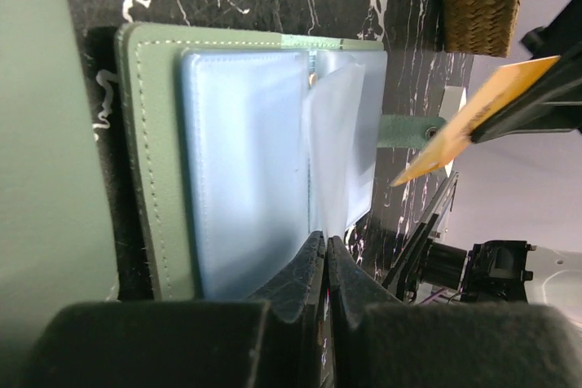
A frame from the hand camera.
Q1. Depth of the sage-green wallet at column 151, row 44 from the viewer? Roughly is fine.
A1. 7 centimetres.

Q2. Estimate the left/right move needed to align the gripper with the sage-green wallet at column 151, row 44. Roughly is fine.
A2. Left 3 centimetres.

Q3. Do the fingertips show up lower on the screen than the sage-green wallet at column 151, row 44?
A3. Yes.

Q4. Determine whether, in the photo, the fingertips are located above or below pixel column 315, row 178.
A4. Below.

